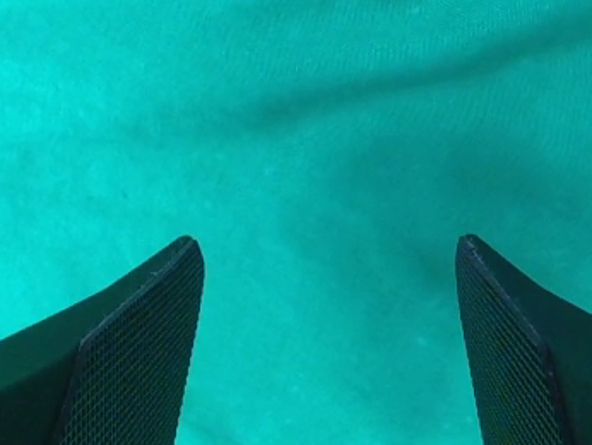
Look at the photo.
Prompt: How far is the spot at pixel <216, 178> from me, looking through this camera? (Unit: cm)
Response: That's 19.4 centimeters.

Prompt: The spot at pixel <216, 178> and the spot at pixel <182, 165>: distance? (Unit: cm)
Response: I get 1.1 centimeters.

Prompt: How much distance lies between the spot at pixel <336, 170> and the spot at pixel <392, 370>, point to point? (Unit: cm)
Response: Close to 6.4 centimeters.

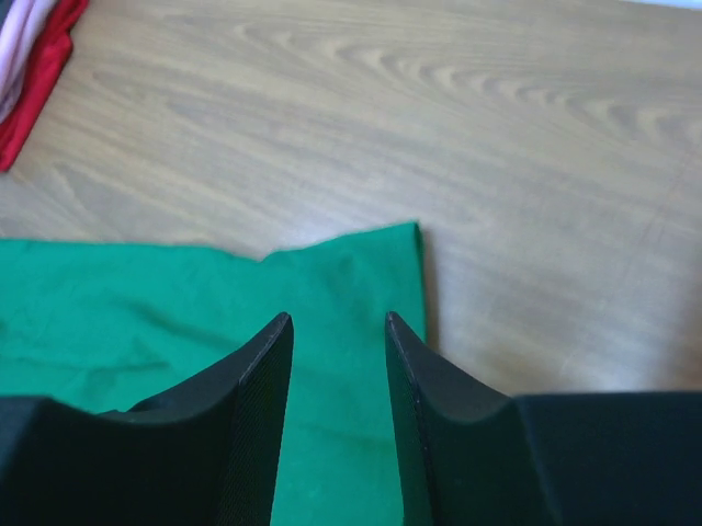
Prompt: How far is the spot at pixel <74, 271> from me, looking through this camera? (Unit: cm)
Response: That's 35.1 centimeters.

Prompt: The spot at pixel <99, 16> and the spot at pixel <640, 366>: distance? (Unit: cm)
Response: I get 52.6 centimeters.

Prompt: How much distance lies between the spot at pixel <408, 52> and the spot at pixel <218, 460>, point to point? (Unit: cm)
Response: Close to 26.5 centimeters.

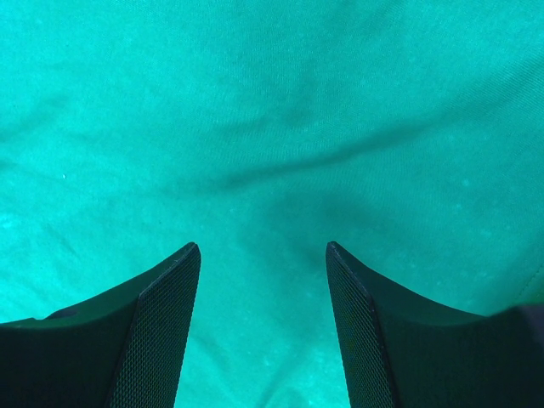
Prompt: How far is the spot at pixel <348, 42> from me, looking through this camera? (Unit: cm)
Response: That's 14.2 centimeters.

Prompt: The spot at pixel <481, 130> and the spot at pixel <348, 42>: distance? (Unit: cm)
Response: I get 6.8 centimeters.

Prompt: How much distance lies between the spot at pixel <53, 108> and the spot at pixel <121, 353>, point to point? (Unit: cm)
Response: Close to 17.5 centimeters.

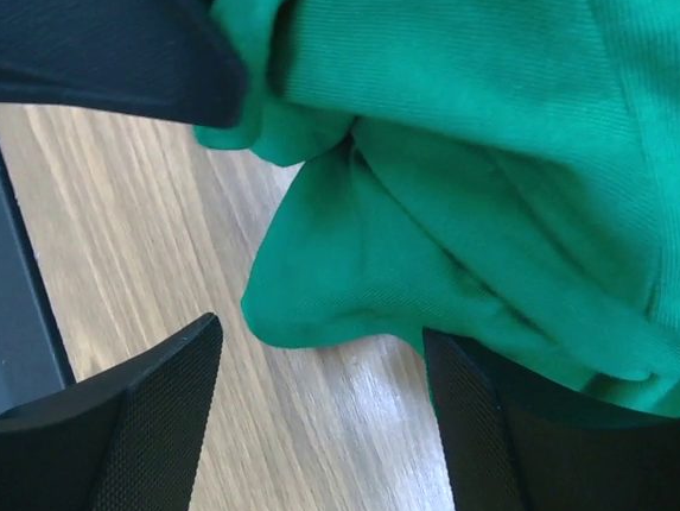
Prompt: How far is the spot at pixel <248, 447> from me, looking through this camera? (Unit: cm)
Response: That's 20.2 centimeters.

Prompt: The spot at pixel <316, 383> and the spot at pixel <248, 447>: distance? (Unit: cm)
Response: I get 4.6 centimeters.

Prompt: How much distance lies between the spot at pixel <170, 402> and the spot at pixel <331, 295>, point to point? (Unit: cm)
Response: Close to 4.7 centimeters.

